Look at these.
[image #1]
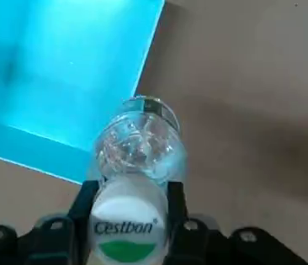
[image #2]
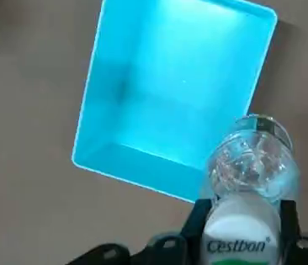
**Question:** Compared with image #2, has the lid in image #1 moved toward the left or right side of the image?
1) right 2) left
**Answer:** 2) left

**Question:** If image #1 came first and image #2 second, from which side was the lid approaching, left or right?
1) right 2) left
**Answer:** 2) left

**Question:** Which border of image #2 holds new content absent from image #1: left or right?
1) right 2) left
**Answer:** 2) left

